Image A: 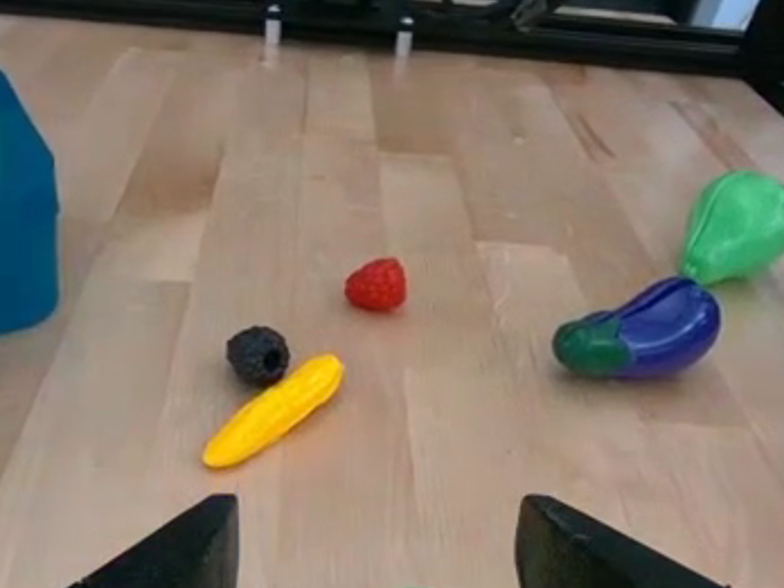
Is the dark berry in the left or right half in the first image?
left
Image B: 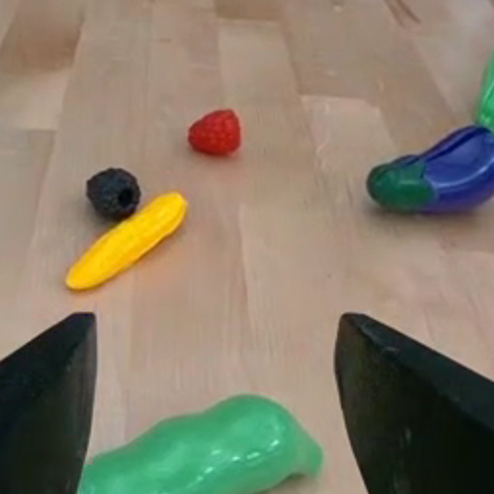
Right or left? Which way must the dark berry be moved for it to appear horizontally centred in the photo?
right
